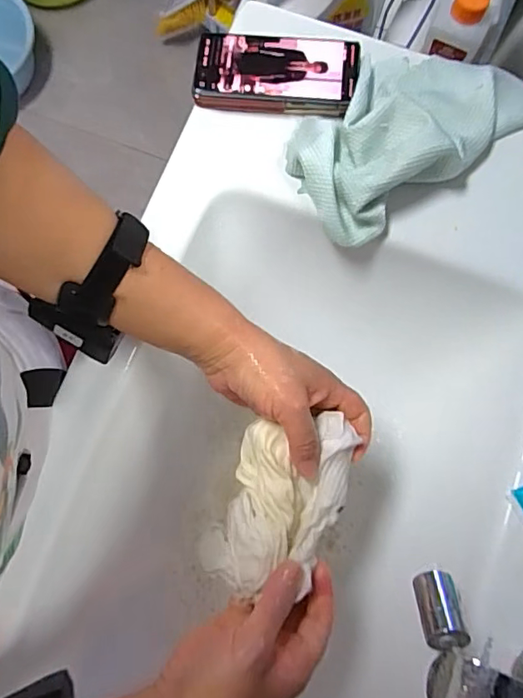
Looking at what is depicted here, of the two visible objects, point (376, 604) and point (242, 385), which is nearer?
point (242, 385)

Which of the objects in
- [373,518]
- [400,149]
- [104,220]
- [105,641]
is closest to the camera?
[104,220]

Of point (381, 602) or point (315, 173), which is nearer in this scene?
point (315, 173)

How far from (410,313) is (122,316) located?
11.95 inches

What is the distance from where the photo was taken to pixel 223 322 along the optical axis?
14.29 inches

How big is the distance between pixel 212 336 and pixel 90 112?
1.286m

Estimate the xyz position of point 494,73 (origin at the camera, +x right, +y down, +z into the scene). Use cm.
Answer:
(22.1, -26.4, 48.4)

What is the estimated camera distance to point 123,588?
52.3 cm

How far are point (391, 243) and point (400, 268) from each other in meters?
0.029

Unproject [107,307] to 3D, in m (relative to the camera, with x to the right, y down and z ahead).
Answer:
(-0.106, -0.030, 0.348)

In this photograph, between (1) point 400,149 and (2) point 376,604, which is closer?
(1) point 400,149

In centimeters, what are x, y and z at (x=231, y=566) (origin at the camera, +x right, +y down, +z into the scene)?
(-2.4, 15.9, 39.6)

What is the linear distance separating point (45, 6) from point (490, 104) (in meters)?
1.472

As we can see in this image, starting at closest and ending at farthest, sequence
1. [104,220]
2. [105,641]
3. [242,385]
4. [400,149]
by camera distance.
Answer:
[104,220] → [242,385] → [400,149] → [105,641]

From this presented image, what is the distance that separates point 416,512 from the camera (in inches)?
21.37

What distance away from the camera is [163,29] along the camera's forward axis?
1.360 m

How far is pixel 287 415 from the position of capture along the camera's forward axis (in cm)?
36.0

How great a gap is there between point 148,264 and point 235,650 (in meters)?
0.251

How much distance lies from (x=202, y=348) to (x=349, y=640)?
1.125 ft

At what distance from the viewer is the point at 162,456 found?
0.557 meters

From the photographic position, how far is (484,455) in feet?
1.725

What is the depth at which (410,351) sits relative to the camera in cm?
54.5

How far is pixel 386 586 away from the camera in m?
0.530
